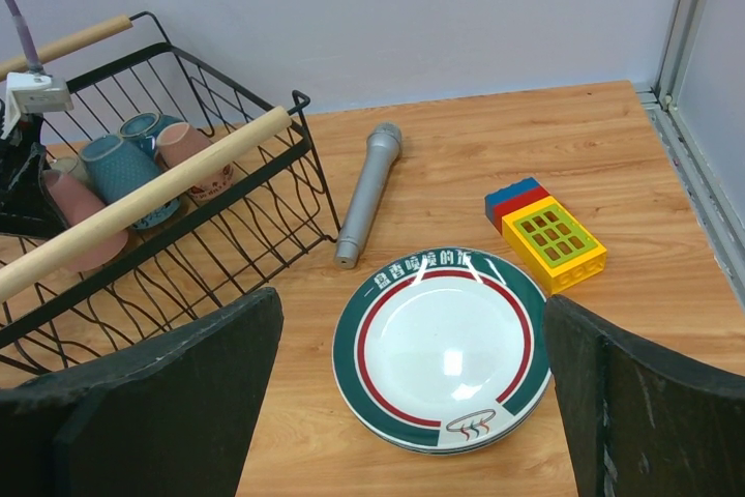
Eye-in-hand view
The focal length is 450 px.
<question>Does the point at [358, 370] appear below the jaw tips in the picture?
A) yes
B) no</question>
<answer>A)</answer>
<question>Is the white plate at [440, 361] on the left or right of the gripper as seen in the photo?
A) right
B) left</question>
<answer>A)</answer>
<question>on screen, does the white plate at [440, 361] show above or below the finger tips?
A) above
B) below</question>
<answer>B)</answer>
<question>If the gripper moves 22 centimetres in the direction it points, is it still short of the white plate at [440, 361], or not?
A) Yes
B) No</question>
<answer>B)</answer>
